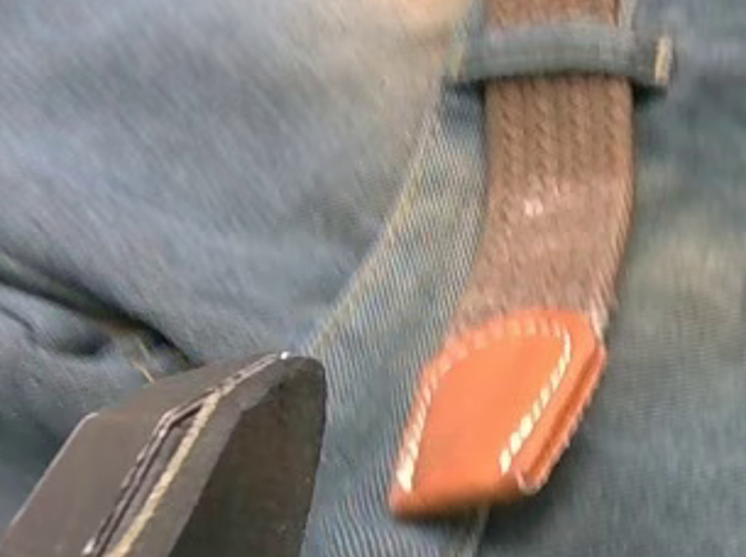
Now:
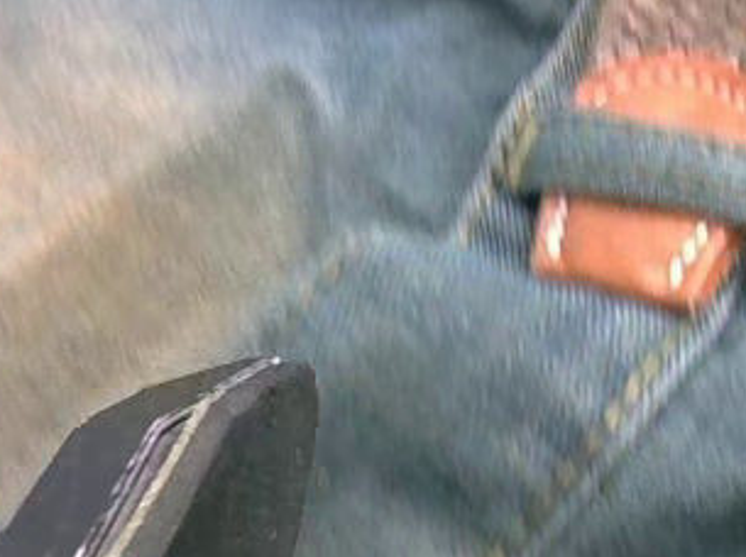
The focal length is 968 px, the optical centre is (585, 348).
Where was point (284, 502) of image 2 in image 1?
on the gripper
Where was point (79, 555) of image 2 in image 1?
on the gripper
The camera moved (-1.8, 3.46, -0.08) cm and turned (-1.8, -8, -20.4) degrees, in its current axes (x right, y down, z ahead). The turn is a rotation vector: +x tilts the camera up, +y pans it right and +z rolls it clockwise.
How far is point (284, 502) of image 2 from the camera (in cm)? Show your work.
In image 1: it moves with the camera, so can't triangulate
Estimated depth ≈ 8.9 cm
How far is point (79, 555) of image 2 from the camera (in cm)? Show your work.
In image 1: it moves with the camera, so can't triangulate
Estimated depth ≈ 6.3 cm
